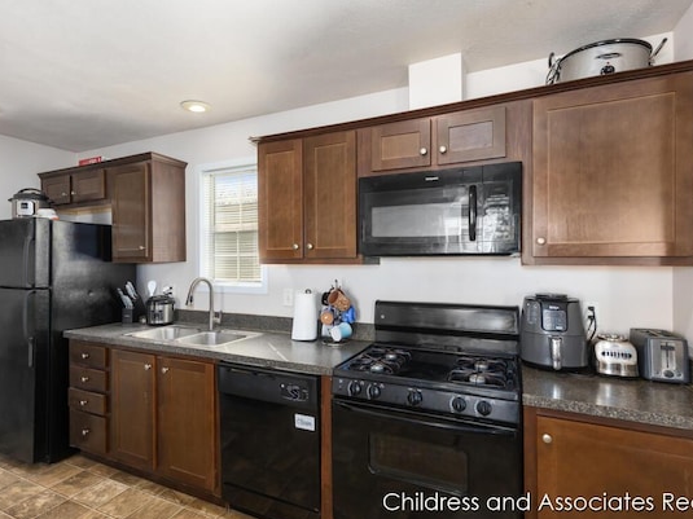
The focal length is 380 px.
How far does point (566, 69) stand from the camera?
1825 millimetres

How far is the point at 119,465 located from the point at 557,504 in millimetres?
2662

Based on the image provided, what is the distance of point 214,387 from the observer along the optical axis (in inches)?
85.7

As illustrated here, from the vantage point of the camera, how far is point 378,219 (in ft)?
6.85

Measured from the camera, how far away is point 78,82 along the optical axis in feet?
7.25

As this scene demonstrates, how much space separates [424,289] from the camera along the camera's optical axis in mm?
2358

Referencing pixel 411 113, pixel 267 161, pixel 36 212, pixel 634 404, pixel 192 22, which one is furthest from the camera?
pixel 36 212

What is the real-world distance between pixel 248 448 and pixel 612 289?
6.72ft

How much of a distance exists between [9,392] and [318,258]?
8.22 feet

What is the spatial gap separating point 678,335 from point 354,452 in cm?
154

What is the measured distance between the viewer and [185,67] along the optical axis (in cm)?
209

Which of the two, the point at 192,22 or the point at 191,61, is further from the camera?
the point at 191,61

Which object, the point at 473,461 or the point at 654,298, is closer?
the point at 473,461

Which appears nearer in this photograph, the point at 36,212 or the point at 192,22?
the point at 192,22

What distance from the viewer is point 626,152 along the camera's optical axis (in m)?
1.64

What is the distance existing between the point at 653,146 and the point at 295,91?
1.87 meters

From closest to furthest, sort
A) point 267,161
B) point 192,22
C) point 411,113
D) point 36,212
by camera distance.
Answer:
point 192,22, point 411,113, point 267,161, point 36,212

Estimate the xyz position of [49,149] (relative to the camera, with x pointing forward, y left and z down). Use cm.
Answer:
(349, 281, -104)

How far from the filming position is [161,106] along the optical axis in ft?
8.59

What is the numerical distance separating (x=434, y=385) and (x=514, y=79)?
1709mm

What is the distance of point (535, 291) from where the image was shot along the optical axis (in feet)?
6.93

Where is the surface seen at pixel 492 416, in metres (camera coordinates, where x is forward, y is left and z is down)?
(1.55, -0.57, 0.62)

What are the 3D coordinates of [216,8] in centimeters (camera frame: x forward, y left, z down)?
(159, 55, -107)
